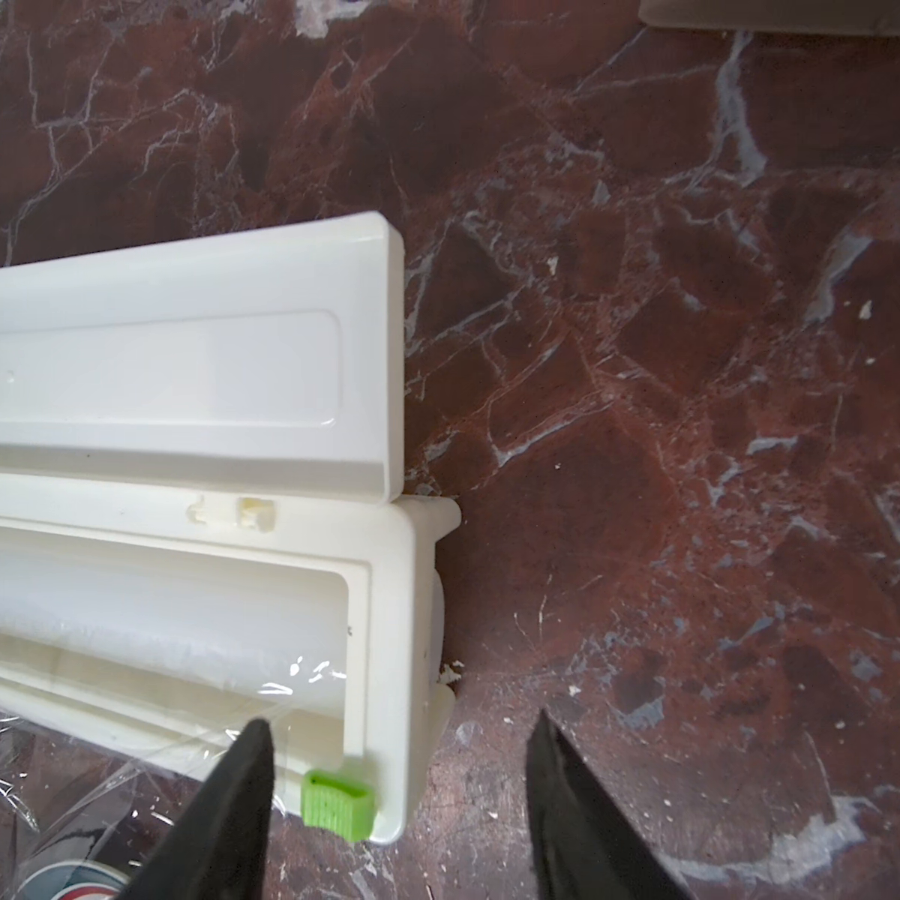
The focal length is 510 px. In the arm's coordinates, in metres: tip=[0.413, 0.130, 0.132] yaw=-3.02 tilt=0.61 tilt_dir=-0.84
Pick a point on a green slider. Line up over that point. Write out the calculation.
Green slider: at (339, 808)
Going straight down, the gripper lands at: (509, 593)
Gap right in the image ≈ -0.033 m
Gap up in the image ≈ -0.040 m
Image right, in the arm's axes = (cos(yaw), sin(yaw)) = (cos(-3.02), sin(-3.02)) = (-0.993, -0.121)
Image up, in the arm's axes = (-sin(yaw), cos(yaw)) = (0.121, -0.993)
Move = gap right * image right + gap up * image up = -0.033 * (-0.993, -0.121) + (-0.040) * (0.121, -0.993) = (0.028, 0.044) m
New position = tip + move = (0.413, 0.130) + (0.028, 0.044) = (0.441, 0.174) m
Distance to move = sqrt(0.028^2 + 0.044^2) = 0.052 m
Lined up already (within 0.02 m)? 0.052 >= 0.02, so no
